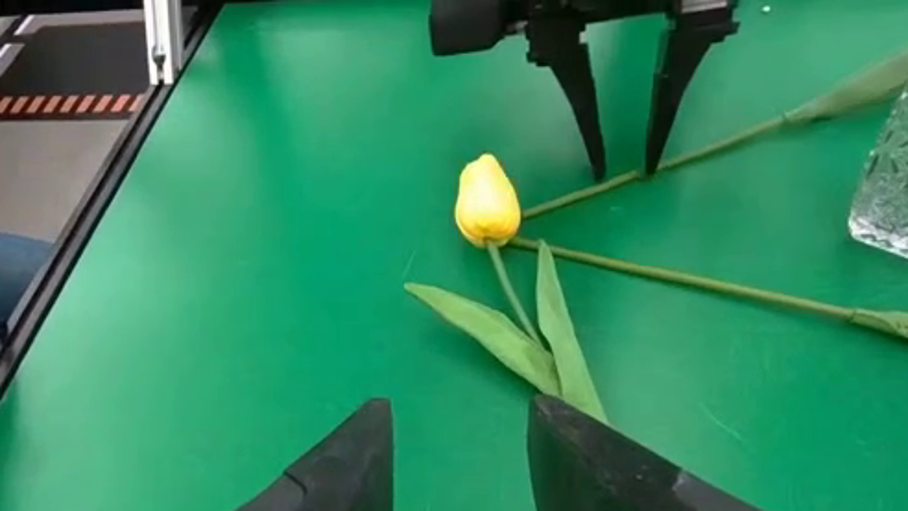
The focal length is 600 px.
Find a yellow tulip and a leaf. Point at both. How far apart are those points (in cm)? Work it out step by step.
Yellow tulip: at (486, 202), depth: about 28.8 cm
Leaf: at (482, 321), depth: about 26.4 cm
Difference across the image: about 5.8 cm
Depth difference = 28.8 - 26.4 = 2.4 cm
Straight-line distance = sqrt(difference across the image^2 + depth difference^2) = sqrt(5.8^2 + 2.4^2) = 6.3 cm
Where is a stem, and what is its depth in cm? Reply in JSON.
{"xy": [667, 275], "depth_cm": 28.7}
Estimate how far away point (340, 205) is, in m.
0.35
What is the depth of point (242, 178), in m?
0.38
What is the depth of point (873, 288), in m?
0.27
